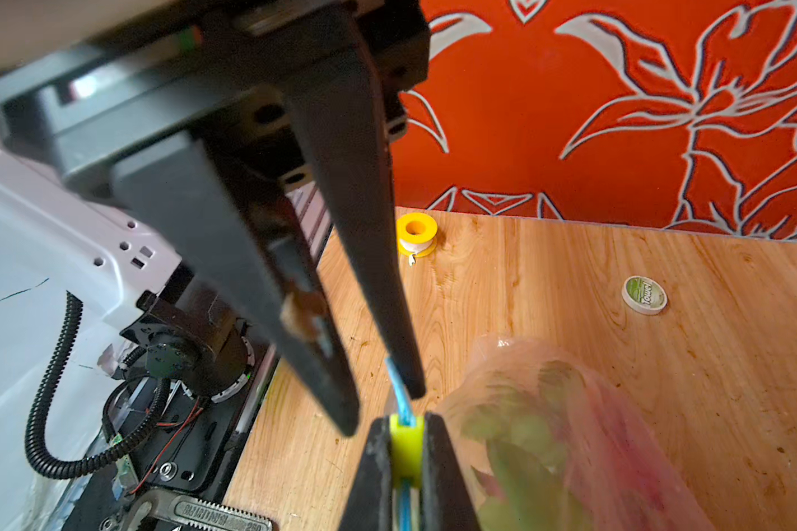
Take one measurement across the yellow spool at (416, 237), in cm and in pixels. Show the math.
Actual size ~ 6.0 cm
Edge pixels: (416, 212), (416, 256)
Size in the image = 256 - 212 = 44 px
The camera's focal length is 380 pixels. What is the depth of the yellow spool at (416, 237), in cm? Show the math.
Distance = focal length * actual size / size in the image = 380 * 6.0 / 44 = 51.8 cm
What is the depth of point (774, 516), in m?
0.308
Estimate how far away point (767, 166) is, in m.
0.501
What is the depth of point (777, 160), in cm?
49.3
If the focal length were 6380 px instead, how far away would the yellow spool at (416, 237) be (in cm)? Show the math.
Distance = focal length * actual size / size in the image = 6380 * 6.0 / 44 = 870.0 cm
